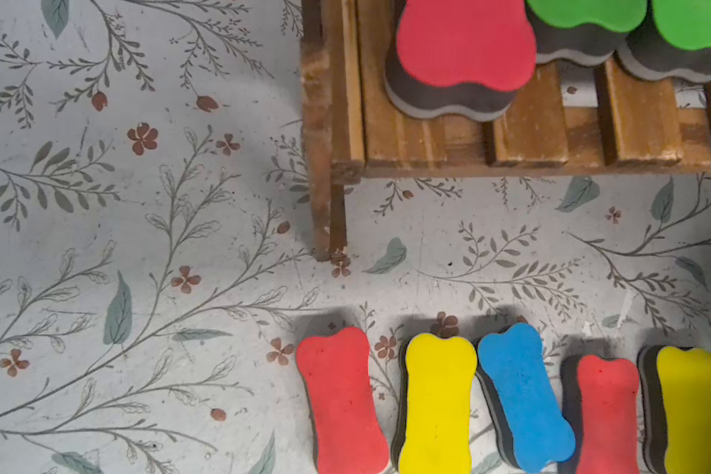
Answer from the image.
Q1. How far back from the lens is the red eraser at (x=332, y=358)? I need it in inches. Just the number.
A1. 9.9

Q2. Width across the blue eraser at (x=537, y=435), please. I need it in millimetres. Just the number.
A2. 35

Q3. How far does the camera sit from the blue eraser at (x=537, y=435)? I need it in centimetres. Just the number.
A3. 26.3

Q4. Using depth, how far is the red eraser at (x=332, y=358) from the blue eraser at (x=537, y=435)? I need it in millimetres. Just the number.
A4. 116

